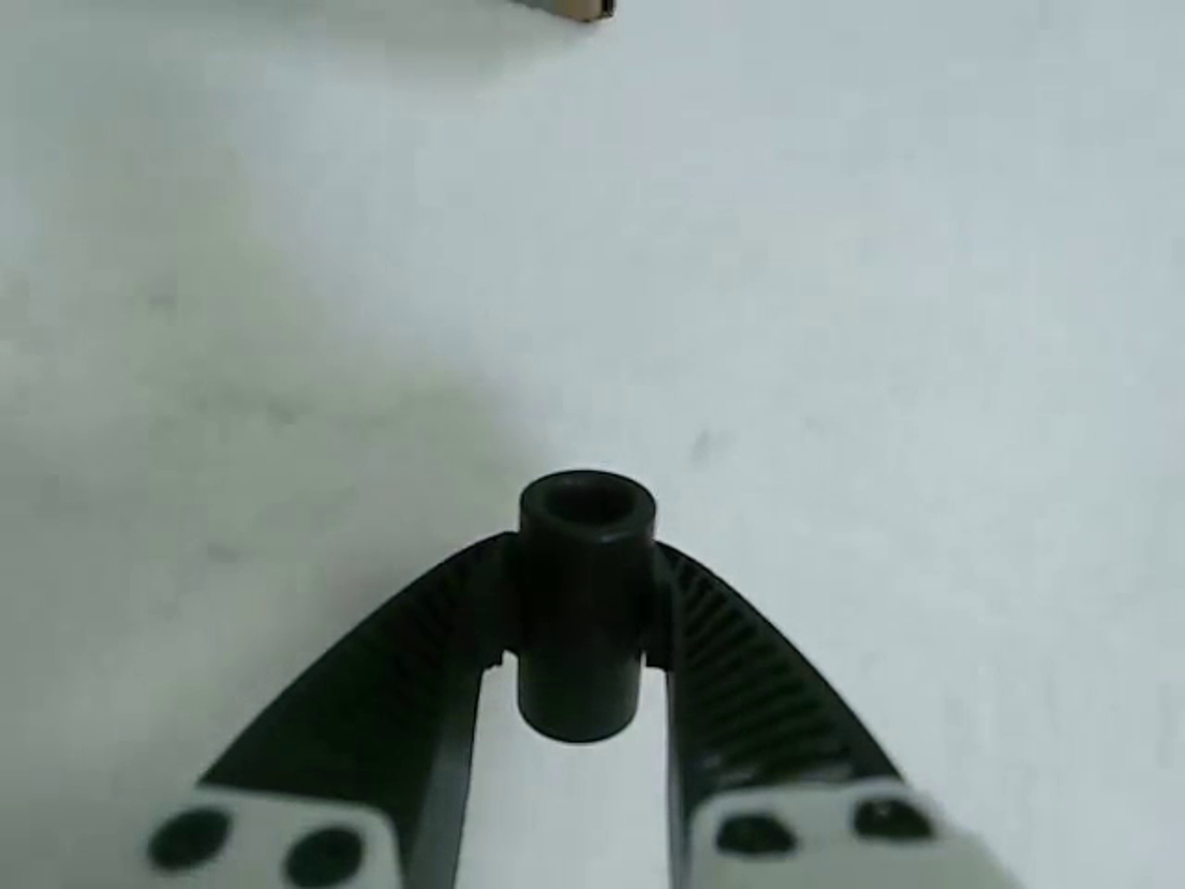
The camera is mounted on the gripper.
Wider than 50 millimetres? I mean the black sleeve seen at x=587, y=558. (Y/N)
Answer:
N
What's the end-to-end length of the black sleeve seen at x=587, y=558, in millimetres?
Answer:
~42 millimetres
How far off is the black sleeve seen at x=587, y=558 from whoever took this picture, in millimetres?
Answer:
~115 millimetres
